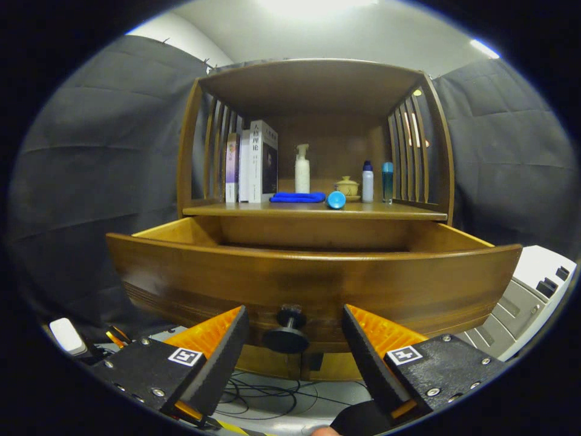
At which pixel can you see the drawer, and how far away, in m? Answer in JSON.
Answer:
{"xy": [311, 284], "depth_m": 0.147}

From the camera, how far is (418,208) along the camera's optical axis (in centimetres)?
40.5

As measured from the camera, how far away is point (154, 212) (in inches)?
32.87

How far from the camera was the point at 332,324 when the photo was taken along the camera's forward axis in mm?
153

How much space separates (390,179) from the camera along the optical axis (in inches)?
21.22

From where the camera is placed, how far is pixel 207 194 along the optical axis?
0.486 metres

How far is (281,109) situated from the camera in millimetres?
600

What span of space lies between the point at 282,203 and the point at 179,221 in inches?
10.18

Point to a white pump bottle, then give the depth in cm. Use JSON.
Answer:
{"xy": [302, 169], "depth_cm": 57.5}

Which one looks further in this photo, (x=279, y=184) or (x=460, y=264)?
(x=279, y=184)

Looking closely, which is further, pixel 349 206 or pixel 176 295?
pixel 349 206

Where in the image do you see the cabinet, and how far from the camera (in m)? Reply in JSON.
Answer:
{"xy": [191, 151], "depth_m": 0.385}

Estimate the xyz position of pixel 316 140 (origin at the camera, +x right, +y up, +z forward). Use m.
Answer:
(0.091, 0.314, 0.649)

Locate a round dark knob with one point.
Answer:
(287,332)

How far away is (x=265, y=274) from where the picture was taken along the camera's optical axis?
0.152 m

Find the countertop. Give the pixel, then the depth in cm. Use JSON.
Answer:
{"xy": [385, 210], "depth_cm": 34.3}

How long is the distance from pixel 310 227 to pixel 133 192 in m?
0.863

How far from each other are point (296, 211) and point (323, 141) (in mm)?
435

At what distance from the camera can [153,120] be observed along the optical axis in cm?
74.8

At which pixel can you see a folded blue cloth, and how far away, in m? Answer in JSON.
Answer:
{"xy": [297, 197], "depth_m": 0.534}

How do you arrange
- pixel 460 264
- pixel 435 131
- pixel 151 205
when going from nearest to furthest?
pixel 460 264
pixel 435 131
pixel 151 205

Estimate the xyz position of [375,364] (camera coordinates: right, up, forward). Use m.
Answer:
(0.039, -0.077, 0.060)

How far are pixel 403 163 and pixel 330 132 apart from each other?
28.4 cm
